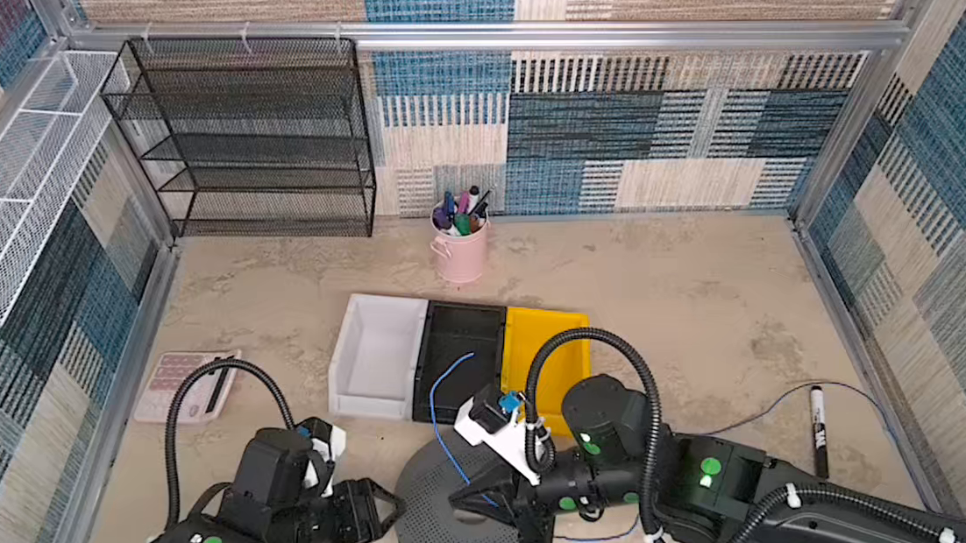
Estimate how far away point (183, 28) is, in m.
0.957
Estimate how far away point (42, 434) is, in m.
0.885
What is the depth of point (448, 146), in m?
1.160
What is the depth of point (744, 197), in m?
1.266
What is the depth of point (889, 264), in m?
1.051
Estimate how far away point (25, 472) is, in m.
0.847
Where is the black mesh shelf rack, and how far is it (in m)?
(241, 137), 1.128 m
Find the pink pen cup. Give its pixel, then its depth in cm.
(464, 259), 110.4 cm
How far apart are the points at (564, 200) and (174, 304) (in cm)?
72.2
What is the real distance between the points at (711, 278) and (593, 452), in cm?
70.4
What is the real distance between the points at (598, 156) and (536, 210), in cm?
16.2
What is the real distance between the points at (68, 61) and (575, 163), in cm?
81.0
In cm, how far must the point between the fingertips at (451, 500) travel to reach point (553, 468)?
12.2
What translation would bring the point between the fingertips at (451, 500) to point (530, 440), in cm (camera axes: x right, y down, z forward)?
7.1, -7.8, -7.5
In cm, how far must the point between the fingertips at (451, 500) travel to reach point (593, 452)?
18.1
